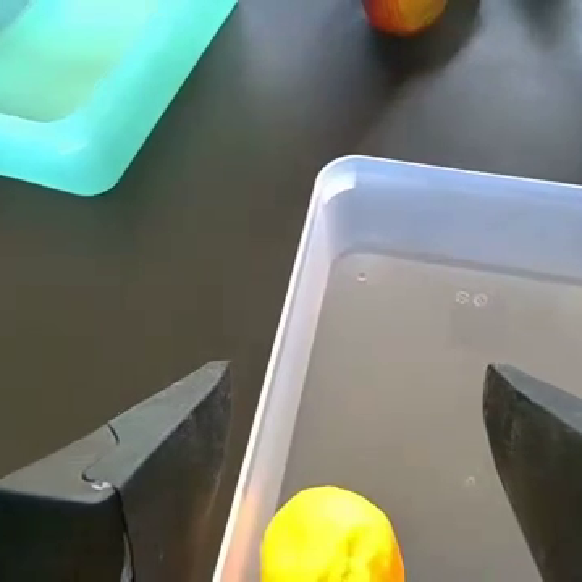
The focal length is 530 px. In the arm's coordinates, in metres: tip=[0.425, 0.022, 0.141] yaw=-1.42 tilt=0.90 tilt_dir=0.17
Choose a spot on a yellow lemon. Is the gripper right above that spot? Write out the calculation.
Yellow lemon: pixel (333, 535)
Going straight down, the gripper lands at: (341, 493)
Gap right in the picture ≈ -0.004 m
Gap up in the picture ≈ -0.017 m
Picture right, in the arm's axes = (cos(yaw), sin(yaw)) = (cos(-1.42), sin(-1.42)) = (0.150, -0.989)
Picture up, in the arm's axes = (-sin(yaw), cos(yaw)) = (0.989, 0.150)
Move = gap right × picture right + gap up × picture up = -0.004 × (0.150, -0.989) + (-0.017) × (0.989, 0.150) = (-0.017, 0.001) m
Goal = tip + move = (0.425, 0.022) + (-0.017, 0.001) = (0.408, 0.023) m
Distance to move = √((-0.017)² + 0.001²) = 0.017 m
Lined up (within 0.02 m)? 0.017 < 0.02, so yes
